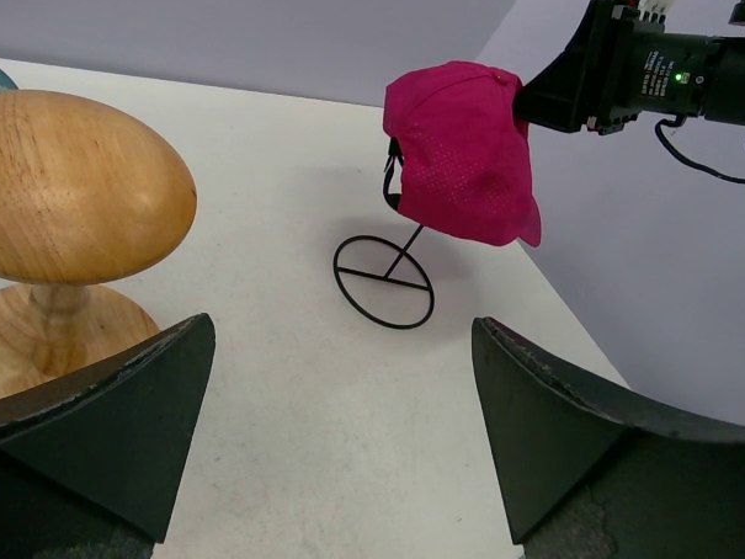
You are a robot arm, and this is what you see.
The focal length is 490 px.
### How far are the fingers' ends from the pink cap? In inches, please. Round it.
12 in

